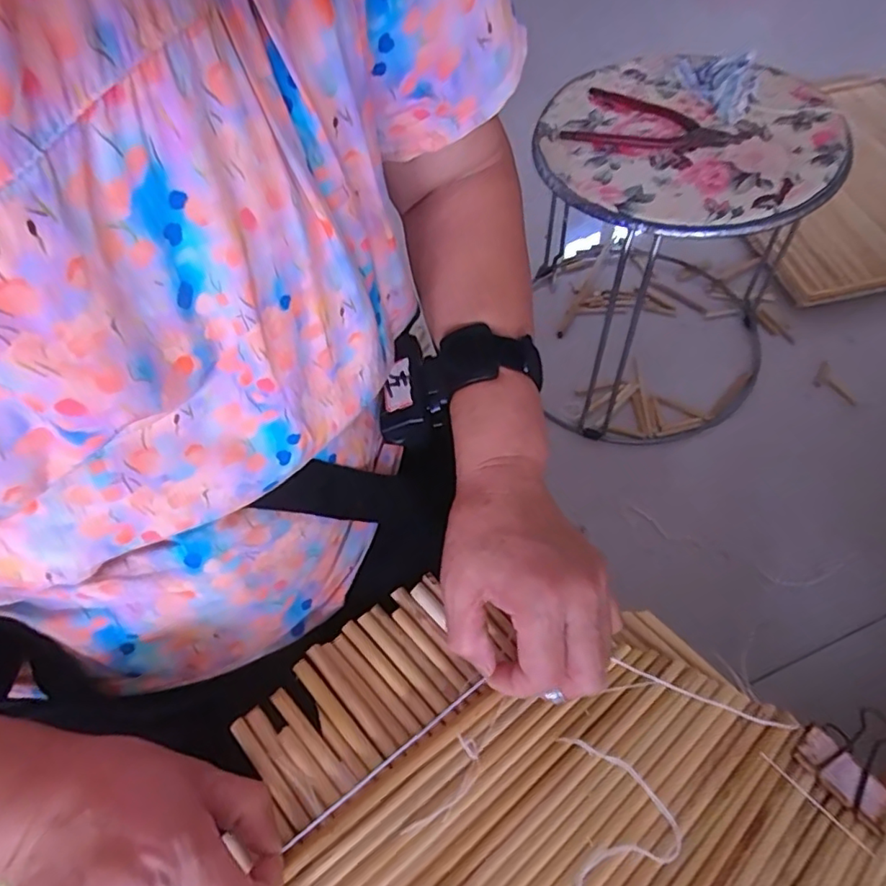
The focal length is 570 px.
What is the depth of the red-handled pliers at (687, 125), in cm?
57.2
